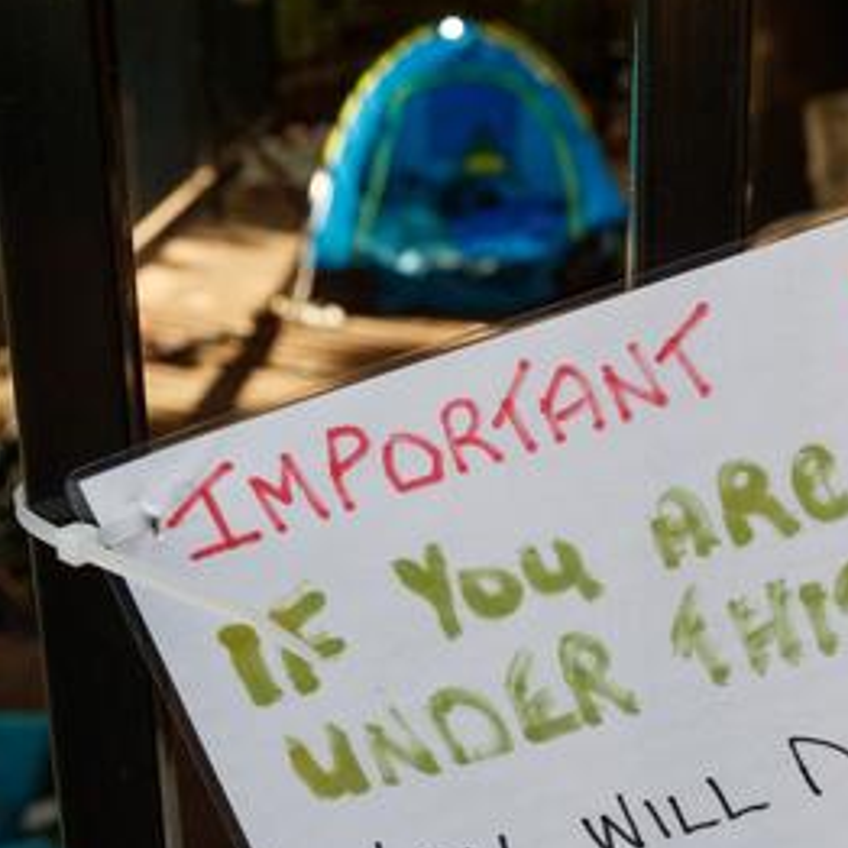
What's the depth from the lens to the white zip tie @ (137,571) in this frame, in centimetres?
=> 53.9 centimetres
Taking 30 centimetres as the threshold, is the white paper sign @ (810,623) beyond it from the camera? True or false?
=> True
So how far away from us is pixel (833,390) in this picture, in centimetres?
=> 54.3 centimetres
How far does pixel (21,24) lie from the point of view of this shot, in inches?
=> 21.1 inches
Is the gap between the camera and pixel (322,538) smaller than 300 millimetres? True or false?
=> False
